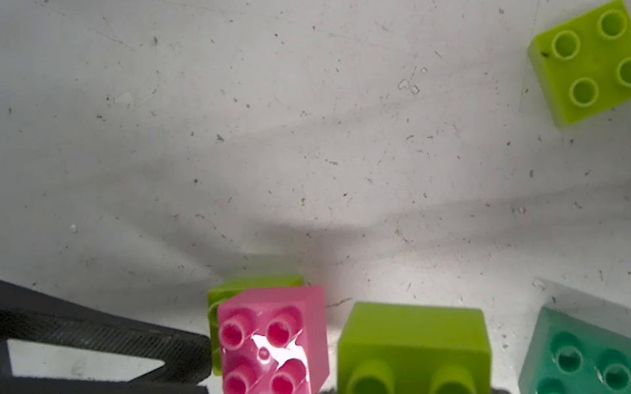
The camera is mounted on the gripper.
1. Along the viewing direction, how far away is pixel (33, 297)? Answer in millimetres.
approximately 170 mm
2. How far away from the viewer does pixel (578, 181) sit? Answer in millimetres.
approximately 151 mm
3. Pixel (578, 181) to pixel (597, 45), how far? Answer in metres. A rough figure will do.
approximately 0.05 m
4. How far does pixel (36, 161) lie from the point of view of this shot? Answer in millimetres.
approximately 234 mm
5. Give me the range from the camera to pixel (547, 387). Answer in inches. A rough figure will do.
approximately 6 in
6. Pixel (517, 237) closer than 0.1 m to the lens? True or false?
false
